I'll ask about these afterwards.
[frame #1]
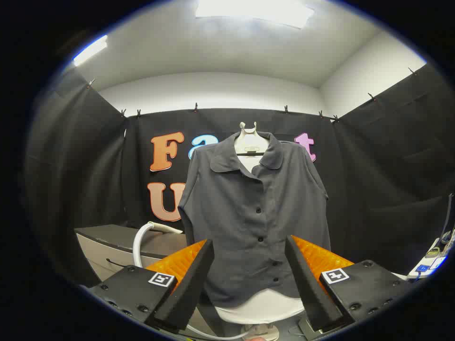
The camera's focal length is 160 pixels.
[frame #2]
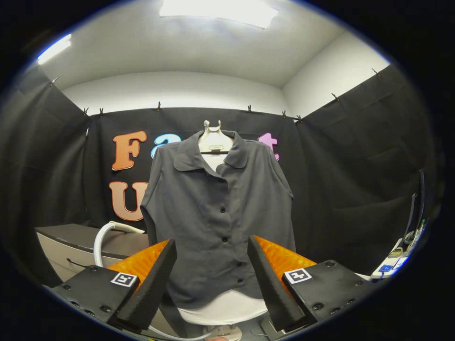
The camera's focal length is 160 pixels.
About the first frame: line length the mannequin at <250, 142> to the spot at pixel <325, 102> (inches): 93.3
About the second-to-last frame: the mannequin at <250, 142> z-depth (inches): 21.6
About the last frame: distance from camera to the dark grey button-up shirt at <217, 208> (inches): 17.7
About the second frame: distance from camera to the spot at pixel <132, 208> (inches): 38.3
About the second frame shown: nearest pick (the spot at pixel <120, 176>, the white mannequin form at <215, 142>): white mannequin form at <215, 142>
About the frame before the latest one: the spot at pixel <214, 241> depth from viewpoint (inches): 16.9
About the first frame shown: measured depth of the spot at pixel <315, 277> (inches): 2.5
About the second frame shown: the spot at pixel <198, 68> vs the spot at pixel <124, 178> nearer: spot at pixel <124, 178>
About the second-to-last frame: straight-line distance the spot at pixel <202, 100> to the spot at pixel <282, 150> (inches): 71.2
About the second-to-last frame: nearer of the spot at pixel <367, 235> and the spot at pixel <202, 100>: spot at pixel <367, 235>
